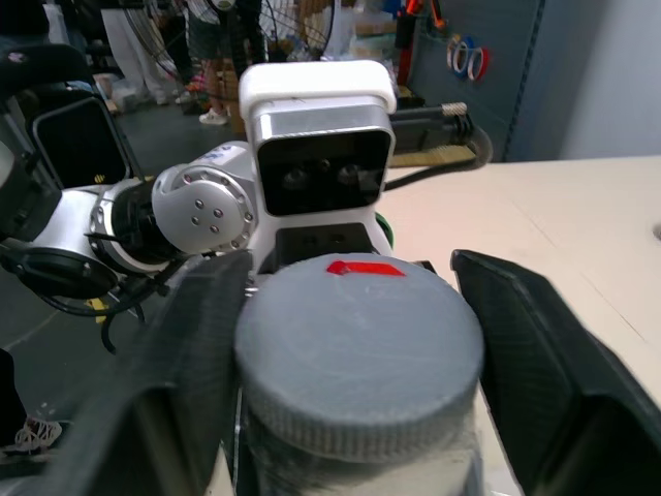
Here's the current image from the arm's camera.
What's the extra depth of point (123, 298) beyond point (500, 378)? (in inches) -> 8.6
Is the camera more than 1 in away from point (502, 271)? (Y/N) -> Y
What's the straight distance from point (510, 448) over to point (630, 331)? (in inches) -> 14.4
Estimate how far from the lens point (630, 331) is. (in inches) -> 13.9
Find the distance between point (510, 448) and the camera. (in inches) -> 2.8
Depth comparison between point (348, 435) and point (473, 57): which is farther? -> point (473, 57)
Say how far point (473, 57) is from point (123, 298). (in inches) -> 40.1
